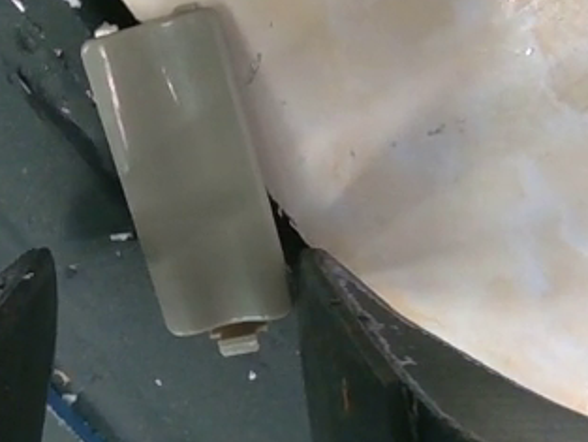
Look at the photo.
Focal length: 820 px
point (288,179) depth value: 5.7 in
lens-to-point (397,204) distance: 5.7 in
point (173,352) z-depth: 6.5 in
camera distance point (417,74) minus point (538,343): -1.0 in
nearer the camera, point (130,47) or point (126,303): point (130,47)
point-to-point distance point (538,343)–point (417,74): 2.3 in
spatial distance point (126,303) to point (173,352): 0.6 in
